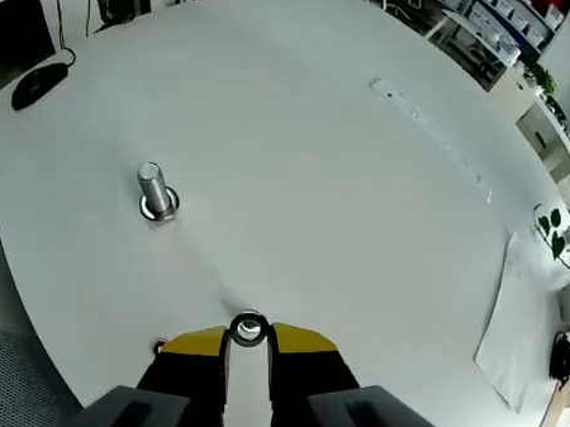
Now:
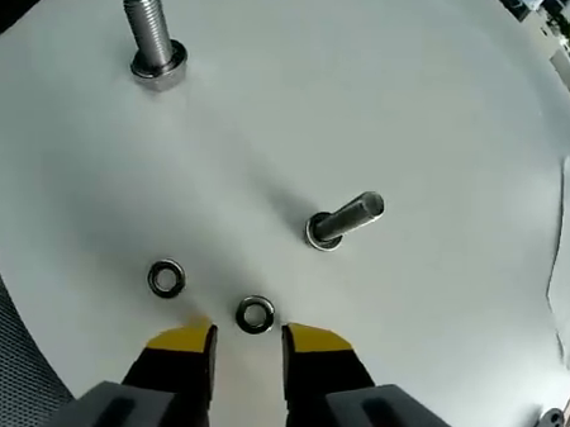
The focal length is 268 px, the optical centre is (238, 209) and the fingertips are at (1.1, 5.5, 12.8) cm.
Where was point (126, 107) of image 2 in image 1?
[134, 231]
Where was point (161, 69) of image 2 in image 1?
[161, 213]
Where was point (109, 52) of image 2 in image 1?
[118, 170]
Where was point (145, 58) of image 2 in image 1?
[150, 204]
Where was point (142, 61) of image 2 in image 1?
[148, 205]
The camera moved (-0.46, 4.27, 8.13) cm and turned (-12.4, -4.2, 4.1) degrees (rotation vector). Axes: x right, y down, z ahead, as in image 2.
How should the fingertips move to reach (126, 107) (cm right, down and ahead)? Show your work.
In image 1: (134, 231)
Lens distortion: too large to triangulate
Depth ≈ 15.2 cm
Right of the camera ≈ -7.2 cm
Down from the camera ≈ -6.6 cm
From the fingertips = (right, down, depth) − fingertips = (-7.2, -6.6, 15.2) − (1.1, 5.5, 12.8) = (-8.3, -12.1, 2.4) cm
Between the fingers? no
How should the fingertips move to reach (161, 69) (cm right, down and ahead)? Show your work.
In image 1: (161, 213)
Lens distortion: too large to triangulate
Depth ≈ 14.0 cm
Right of the camera ≈ -4.6 cm
Down from the camera ≈ -8.4 cm
From the fingertips = (right, down, depth) − fingertips = (-4.6, -8.4, 14.0) − (1.1, 5.5, 12.8) = (-5.7, -13.9, 1.2) cm
Between the fingers? no
